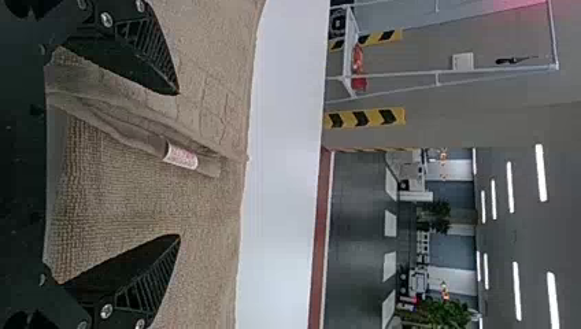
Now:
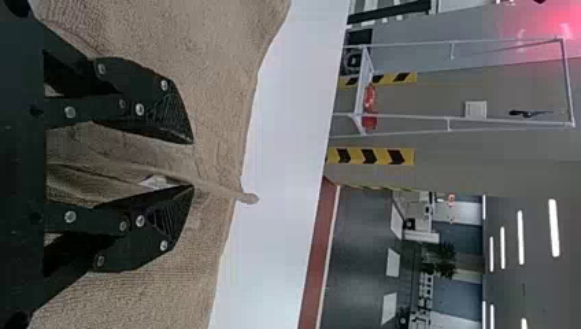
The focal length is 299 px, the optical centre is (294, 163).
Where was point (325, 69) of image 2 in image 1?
[318, 19]
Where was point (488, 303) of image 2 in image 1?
[482, 253]
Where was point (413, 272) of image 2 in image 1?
[410, 230]
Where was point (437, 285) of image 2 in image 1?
[434, 241]
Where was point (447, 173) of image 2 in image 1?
[438, 128]
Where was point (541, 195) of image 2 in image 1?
[530, 141]
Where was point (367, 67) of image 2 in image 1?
[353, 28]
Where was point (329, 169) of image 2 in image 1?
[324, 134]
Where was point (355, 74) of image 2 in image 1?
[340, 37]
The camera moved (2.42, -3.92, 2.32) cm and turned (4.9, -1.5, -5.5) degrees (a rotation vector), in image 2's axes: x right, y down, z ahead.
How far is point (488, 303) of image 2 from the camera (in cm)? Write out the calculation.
In image 1: (482, 253)
Lens distortion: small
With the camera's turn undone = (482, 253) rotated by (-4.9, 1.5, 5.5) degrees = (488, 303)
Shift in x = 488 − 488 = 0 px, too small to triangulate
Estimated depth ≈ 1010.8 cm
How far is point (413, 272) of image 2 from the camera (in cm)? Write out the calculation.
In image 1: (410, 230)
Lens distortion: small
With the camera's turn undone = (410, 230) rotated by (-4.9, 1.5, 5.5) degrees = (414, 270)
Shift in y = 270 − 272 = -2 px, too small to triangulate
Estimated depth ≈ 1011.9 cm
